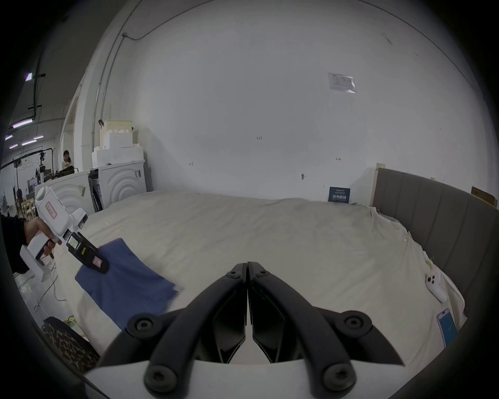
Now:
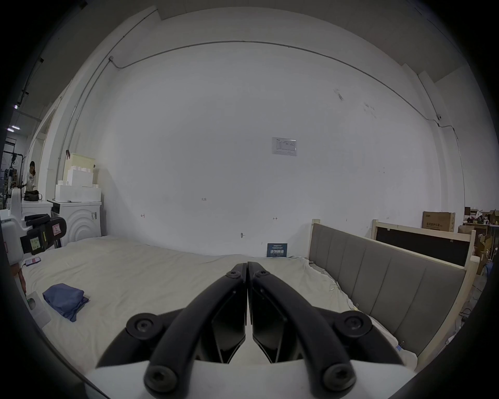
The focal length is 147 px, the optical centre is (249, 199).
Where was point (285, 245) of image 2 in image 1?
[348, 190]
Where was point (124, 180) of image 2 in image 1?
[167, 132]
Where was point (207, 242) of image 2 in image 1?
[264, 185]
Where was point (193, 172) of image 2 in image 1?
[244, 110]
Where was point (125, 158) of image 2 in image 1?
[165, 112]
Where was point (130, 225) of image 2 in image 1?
[178, 176]
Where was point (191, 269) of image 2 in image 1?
[251, 211]
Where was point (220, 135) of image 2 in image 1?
[270, 71]
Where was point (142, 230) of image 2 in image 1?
[191, 179]
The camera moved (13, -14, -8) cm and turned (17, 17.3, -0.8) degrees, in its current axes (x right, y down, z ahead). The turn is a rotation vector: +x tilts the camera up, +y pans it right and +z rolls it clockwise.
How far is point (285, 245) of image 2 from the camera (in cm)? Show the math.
Same point in image 1: (348, 190)
Lens distortion: too large to triangulate
Depth ≈ 122.7 cm
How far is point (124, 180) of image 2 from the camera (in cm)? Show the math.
Same point in image 1: (167, 132)
Lens distortion: too large to triangulate
Depth ≈ 119.2 cm
